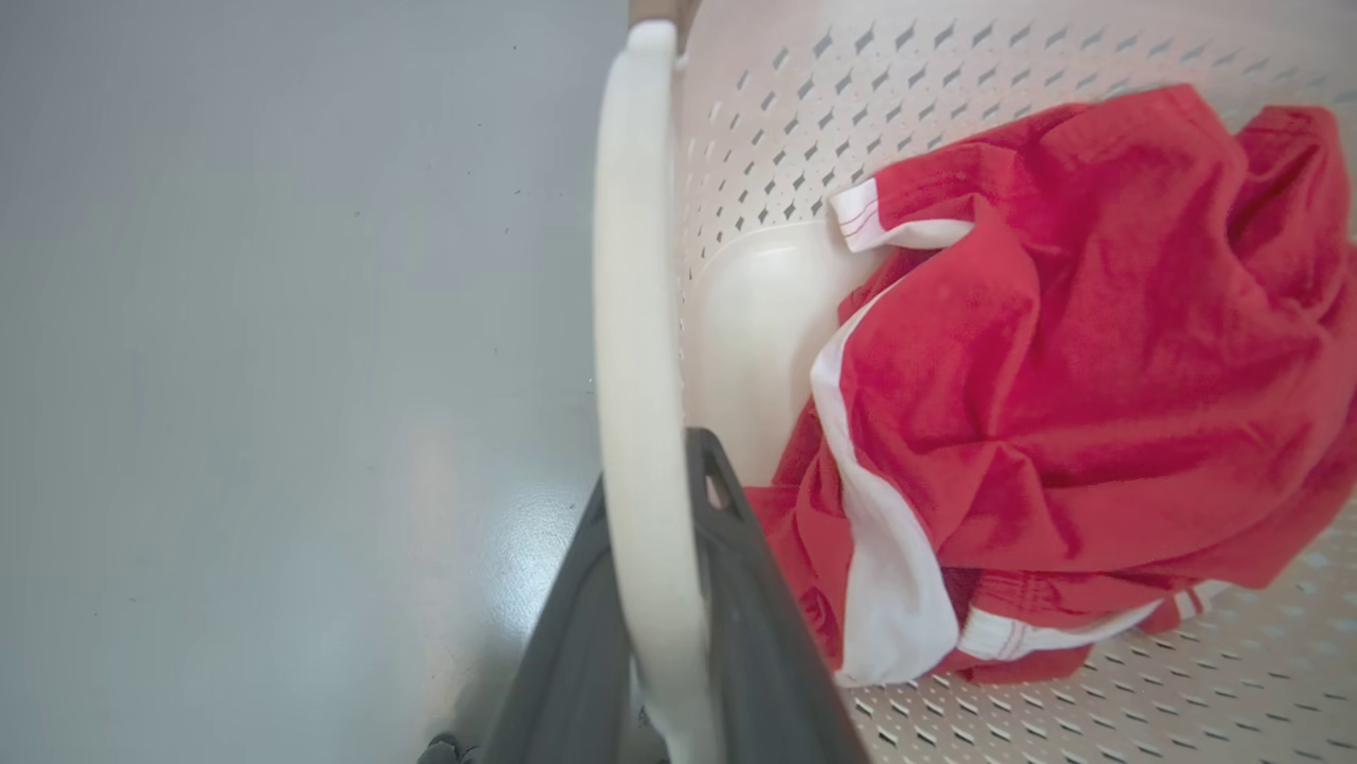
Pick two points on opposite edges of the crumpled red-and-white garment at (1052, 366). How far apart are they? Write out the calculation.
True size ~ 17.1 cm
Opposite edges: (1010, 124), (1100, 640)
Size in the image = sqrt((1100 - 1010)**2 + (640 - 124)**2) = 524 px
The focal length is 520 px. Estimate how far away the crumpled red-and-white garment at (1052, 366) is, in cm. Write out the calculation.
Distance = focal length * true size / size in the image = 520 * 17.1 / 524 = 17.0 cm
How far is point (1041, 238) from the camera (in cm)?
17.3
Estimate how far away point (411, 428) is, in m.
0.390
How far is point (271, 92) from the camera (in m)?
0.414
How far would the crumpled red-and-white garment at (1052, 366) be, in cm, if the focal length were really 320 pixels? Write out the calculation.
Distance = focal length * true size / size in the image = 320 * 17.1 / 524 = 10.4 cm
